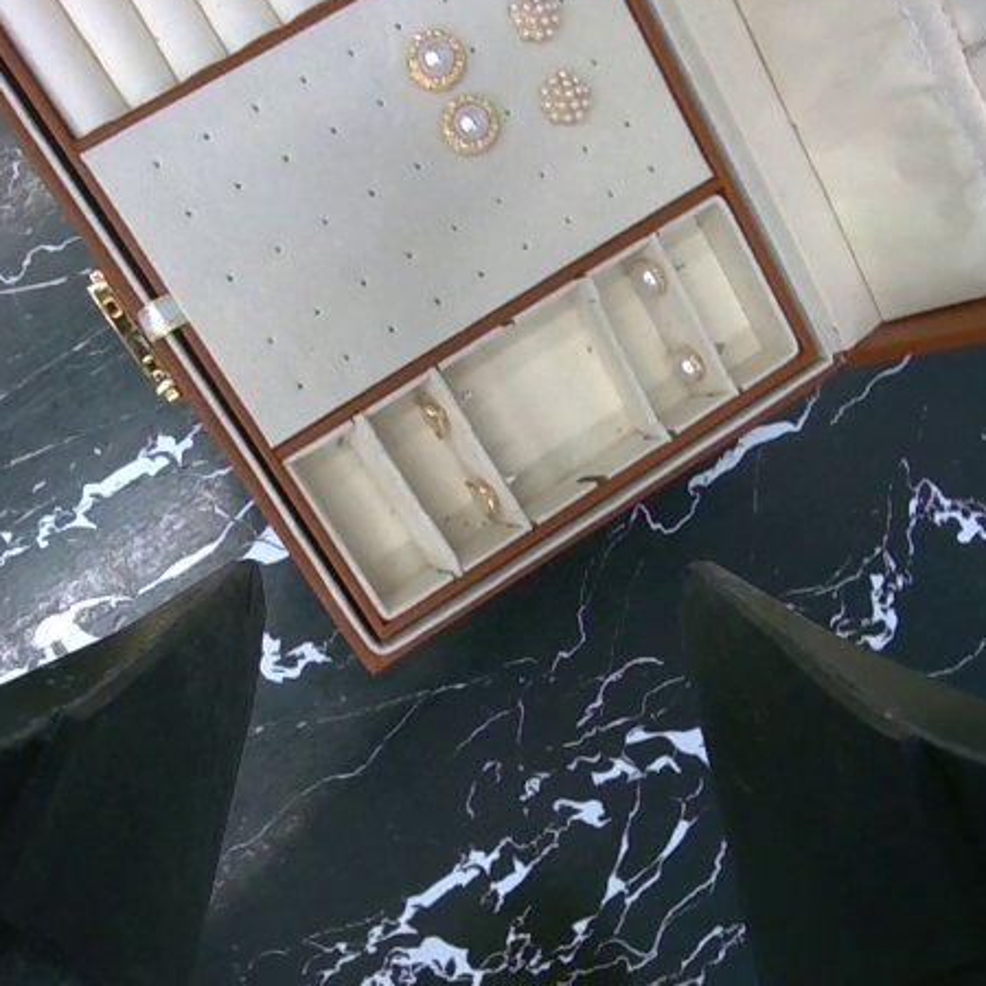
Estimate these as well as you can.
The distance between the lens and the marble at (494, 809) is 13in.
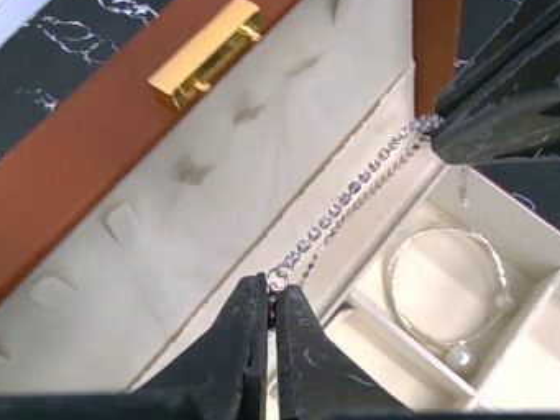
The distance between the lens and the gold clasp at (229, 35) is 6in.
